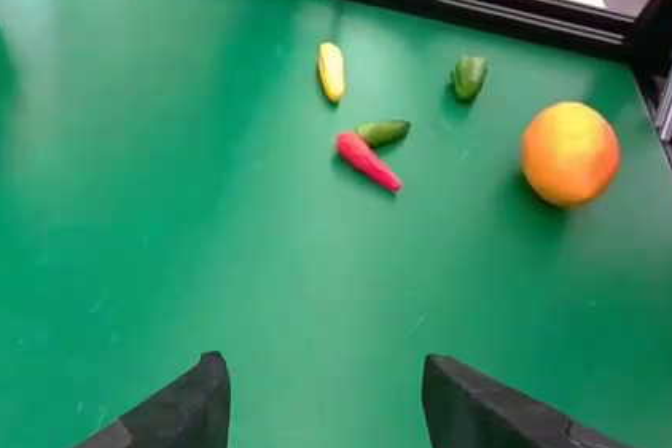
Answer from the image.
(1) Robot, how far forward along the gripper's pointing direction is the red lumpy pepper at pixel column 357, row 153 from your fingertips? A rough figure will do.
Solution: 0.26 metres
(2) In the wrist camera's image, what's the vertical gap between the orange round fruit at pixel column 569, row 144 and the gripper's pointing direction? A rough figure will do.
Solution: up: 0.03 metres
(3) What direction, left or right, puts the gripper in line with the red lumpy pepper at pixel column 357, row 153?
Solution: right
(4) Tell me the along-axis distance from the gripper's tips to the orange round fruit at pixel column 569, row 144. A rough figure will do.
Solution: 0.24 metres
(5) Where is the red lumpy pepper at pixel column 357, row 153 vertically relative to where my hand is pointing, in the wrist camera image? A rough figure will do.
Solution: up: 0.02 metres
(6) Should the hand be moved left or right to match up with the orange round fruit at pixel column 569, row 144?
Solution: right
